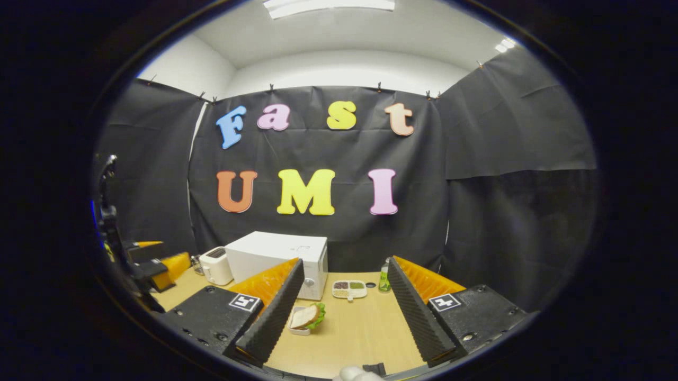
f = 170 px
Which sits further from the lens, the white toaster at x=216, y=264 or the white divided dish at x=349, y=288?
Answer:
The white divided dish
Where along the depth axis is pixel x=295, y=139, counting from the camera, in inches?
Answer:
Approx. 39.2 inches
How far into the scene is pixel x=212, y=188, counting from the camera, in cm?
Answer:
Approx. 93.9 centimetres
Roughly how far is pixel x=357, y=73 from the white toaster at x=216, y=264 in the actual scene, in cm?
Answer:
Approx. 169.4 centimetres
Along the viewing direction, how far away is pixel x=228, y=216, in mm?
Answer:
Approx. 955 millimetres
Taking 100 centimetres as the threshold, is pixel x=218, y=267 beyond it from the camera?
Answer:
No
